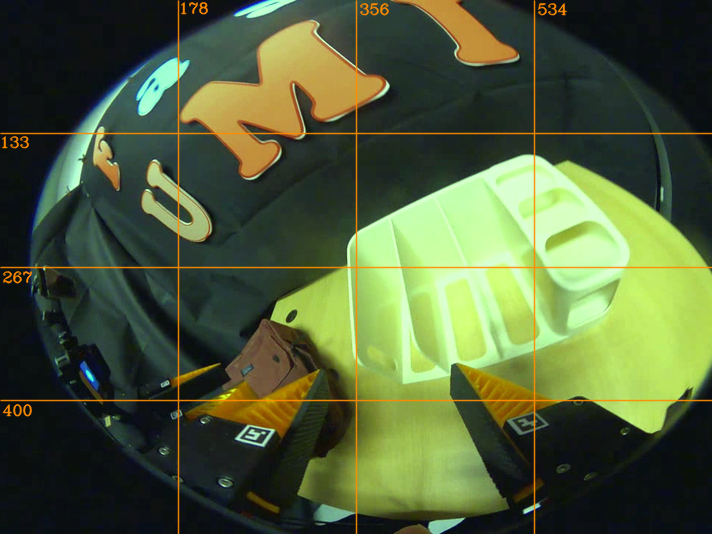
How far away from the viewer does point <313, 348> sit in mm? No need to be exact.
That's 528 mm.

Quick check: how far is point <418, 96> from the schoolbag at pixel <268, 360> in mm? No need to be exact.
669 mm

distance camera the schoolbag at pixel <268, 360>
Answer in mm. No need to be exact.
Its depth is about 469 mm.

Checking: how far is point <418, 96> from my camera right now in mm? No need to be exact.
296 mm from the camera.

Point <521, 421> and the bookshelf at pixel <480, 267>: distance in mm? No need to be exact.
Just about 374 mm.

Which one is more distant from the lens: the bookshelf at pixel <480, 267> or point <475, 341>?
Looks like the bookshelf at pixel <480, 267>.

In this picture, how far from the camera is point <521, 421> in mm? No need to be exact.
The camera is 53 mm from point <521, 421>.

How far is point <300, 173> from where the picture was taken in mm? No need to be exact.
Close to 443 mm.

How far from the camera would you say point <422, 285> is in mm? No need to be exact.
Estimated at 426 mm.

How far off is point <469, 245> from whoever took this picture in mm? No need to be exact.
The depth is 375 mm.

